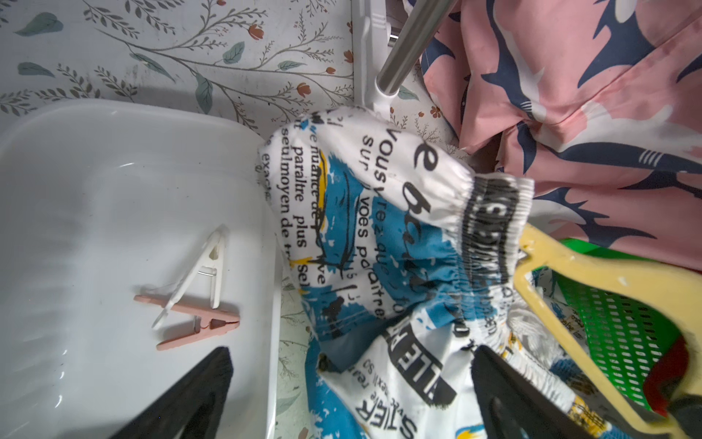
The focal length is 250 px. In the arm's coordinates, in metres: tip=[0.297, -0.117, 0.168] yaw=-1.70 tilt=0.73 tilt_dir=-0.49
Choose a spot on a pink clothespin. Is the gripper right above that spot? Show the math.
Pink clothespin: pixel (218, 322)
Where the gripper would land: (304, 308)
Offset right in the picture ≈ -0.072 m
Offset up in the picture ≈ -0.007 m
Picture right, in the arm's axes = (cos(yaw), sin(yaw)) = (cos(-1.70), sin(-1.70)) = (-0.129, -0.992)
Picture up, in the arm's axes = (-sin(yaw), cos(yaw)) = (0.992, -0.129)
Move = offset right × picture right + offset up × picture up = -0.072 × (-0.129, -0.992) + (-0.007) × (0.992, -0.129) = (0.002, 0.072) m
Target = tip + move = (0.297, -0.117) + (0.002, 0.072) = (0.299, -0.045) m
Distance to move = √(0.002² + 0.072²) = 0.072 m
Lined up (within 0.02 m)? 0.072 ≥ 0.02, so no
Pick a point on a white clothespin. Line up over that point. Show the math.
White clothespin: pixel (210, 259)
Where the gripper would land: (304, 308)
Offset right in the picture ≈ -0.080 m
Offset up in the picture ≈ 0.041 m
Picture right, in the arm's axes = (cos(yaw), sin(yaw)) = (cos(-1.70), sin(-1.70)) = (-0.129, -0.992)
Picture up, in the arm's axes = (-sin(yaw), cos(yaw)) = (0.992, -0.129)
Move = offset right × picture right + offset up × picture up = -0.080 × (-0.129, -0.992) + 0.041 × (0.992, -0.129) = (0.051, 0.074) m
Target = tip + move = (0.297, -0.117) + (0.051, 0.074) = (0.348, -0.043) m
Distance to move = √(0.051² + 0.074²) = 0.090 m
Lined up before moving (within 0.02 m)? 0.090 ≥ 0.02, so no
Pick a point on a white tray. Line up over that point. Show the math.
White tray: pixel (123, 180)
Where the gripper would land: (304, 308)
Offset right in the picture ≈ -0.153 m
Offset up in the picture ≈ 0.102 m
Picture right, in the arm's axes = (cos(yaw), sin(yaw)) = (cos(-1.70), sin(-1.70)) = (-0.129, -0.992)
Picture up, in the arm's axes = (-sin(yaw), cos(yaw)) = (0.992, -0.129)
Move = offset right × picture right + offset up × picture up = -0.153 × (-0.129, -0.992) + 0.102 × (0.992, -0.129) = (0.121, 0.139) m
Target = tip + move = (0.297, -0.117) + (0.121, 0.139) = (0.418, 0.022) m
Distance to move = √(0.121² + 0.139²) = 0.184 m
Lined up before moving (within 0.02 m)? 0.184 ≥ 0.02, so no
